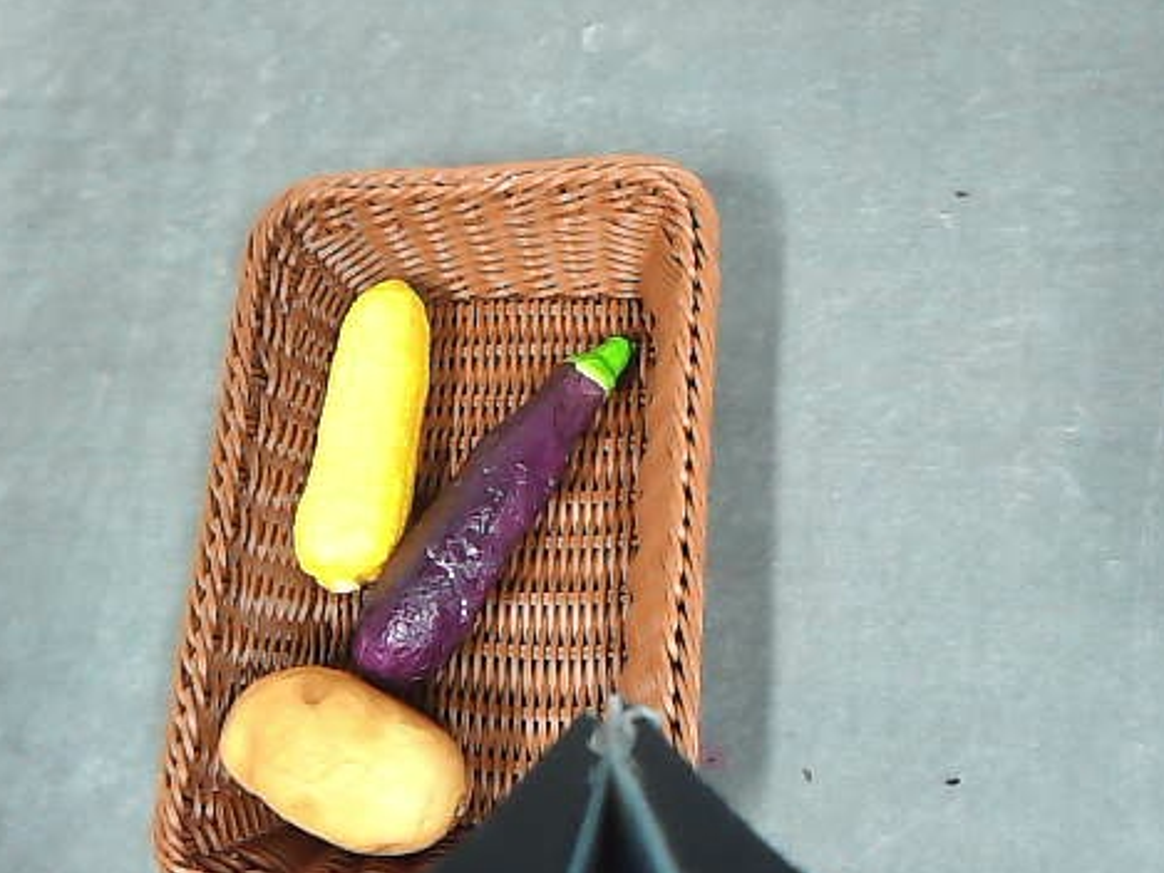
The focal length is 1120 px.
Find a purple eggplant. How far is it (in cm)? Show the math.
Location: (435, 586)
Edges: (375, 683), (576, 355)
Size in pixels = sqrt((576 - 375)^2 + (683 - 355)^2) = 385 px
True size ≈ 14.8 cm
Depth = focal length * true size / size in pixels = 1120 * 14.8 / 385 = 43.1 cm
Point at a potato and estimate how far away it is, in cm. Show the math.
Location: (331, 750)
Edges: (236, 699), (451, 822)
Size in pixels = sqrt((451 - 236)^2 + (822 - 699)^2) = 248 px
True size ≈ 8.9 cm
Depth = focal length * true size / size in pixels = 1120 * 8.9 / 248 = 40.2 cm
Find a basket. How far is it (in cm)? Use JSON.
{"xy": [534, 259], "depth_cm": 46.9}
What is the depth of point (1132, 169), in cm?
47.1
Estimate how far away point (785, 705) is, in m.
0.435
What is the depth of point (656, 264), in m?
0.451
